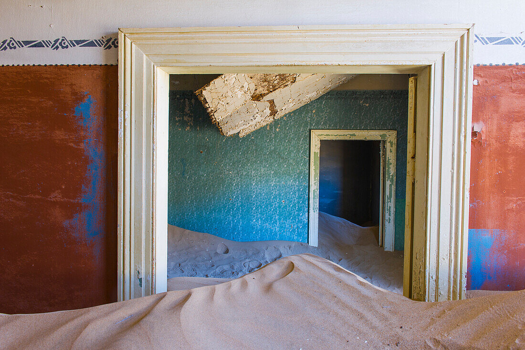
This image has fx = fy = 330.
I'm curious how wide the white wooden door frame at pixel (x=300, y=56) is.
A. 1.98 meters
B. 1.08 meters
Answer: A. 1.98 meters
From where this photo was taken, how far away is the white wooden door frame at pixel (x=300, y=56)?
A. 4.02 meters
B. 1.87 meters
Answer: B. 1.87 meters
